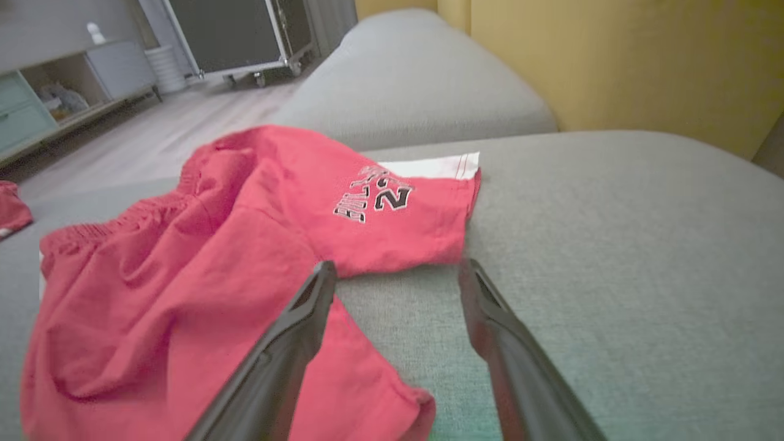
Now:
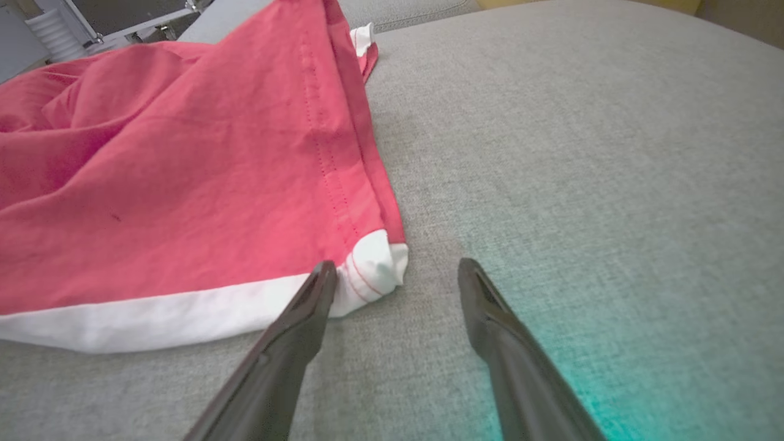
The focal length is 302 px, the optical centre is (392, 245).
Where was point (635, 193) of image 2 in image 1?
[714, 368]
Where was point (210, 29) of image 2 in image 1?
[316, 103]
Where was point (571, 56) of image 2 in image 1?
[654, 210]
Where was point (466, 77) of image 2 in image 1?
[562, 218]
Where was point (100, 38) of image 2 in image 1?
[202, 74]
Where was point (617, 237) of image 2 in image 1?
[699, 408]
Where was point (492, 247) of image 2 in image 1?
[596, 398]
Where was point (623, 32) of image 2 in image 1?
[701, 190]
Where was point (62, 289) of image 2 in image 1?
hidden
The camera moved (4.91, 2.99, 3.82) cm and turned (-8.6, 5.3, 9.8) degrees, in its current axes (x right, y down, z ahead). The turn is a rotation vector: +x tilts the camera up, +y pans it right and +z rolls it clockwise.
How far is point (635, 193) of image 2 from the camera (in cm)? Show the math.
Same point in image 1: (714, 368)
Lens distortion: too large to triangulate
Estimated depth ≈ 11.0 cm
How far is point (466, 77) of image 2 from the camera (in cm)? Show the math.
Same point in image 1: (562, 218)
Lens distortion: small
Corrected for the turn = (562, 218) rotated by (8.6, -5.3, -9.8) degrees = (521, 148)
Shift in y = 148 - 77 = 71 px
Pixels from centre = 148 - 245 = -97 px
Depth = (focal length · move down - pixels from centre · move ahead) / shift = (302 · 2.99 - (-97) · 3.82) / 71 = (902.98 - (-370.54)) / 71 = 1273.52 / 71 = 17.9 cm
